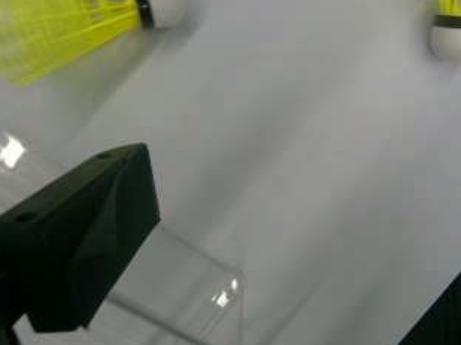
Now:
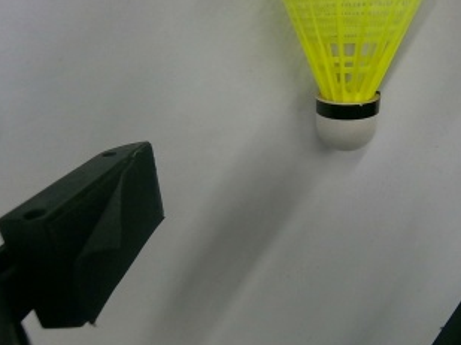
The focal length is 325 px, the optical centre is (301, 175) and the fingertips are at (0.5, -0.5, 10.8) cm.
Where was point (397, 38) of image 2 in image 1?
out of view
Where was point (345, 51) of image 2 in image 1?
out of view
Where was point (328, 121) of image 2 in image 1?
[444, 30]
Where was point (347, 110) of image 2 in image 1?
out of view
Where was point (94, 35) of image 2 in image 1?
out of view
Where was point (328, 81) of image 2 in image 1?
out of view
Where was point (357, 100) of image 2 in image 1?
out of view
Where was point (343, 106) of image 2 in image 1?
[460, 17]
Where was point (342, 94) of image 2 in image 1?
out of view
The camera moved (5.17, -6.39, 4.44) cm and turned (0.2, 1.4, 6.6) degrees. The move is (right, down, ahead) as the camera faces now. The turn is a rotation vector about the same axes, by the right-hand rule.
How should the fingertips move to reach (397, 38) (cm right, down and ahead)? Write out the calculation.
Same point in image 1: out of view, so can't triangulate
Depth ≈ 11.6 cm
Right of the camera = (x − centre x) × depth / focal length = (397 − 301) × 11.6 / 325 = 3.4 cm
Down from the camera = (y − centre y) × depth / focal length = (38 − 175) × 11.6 / 325 = -4.9 cm
Offset = (right, down, depth) − fingertips = (3.4, -4.9, 11.6) − (0.5, -0.5, 10.8) = (2.9, -4.4, 0.8) cm
Is that point where the fingertips would close? no
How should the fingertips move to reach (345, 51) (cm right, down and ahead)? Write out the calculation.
Same point in image 1: out of view, so can't triangulate
Depth ≈ 11.6 cm
Right of the camera = (x − centre x) × depth / focal length = (345 − 301) × 11.6 / 325 = 1.6 cm
Down from the camera = (y − centre y) × depth / focal length = (51 − 175) × 11.6 / 325 = -4.4 cm
Offset = (right, down, depth) − fingertips = (1.6, -4.4, 11.6) − (0.5, -0.5, 10.8) = (1.1, -3.9, 0.8) cm
Is that point where the fingertips would close? no
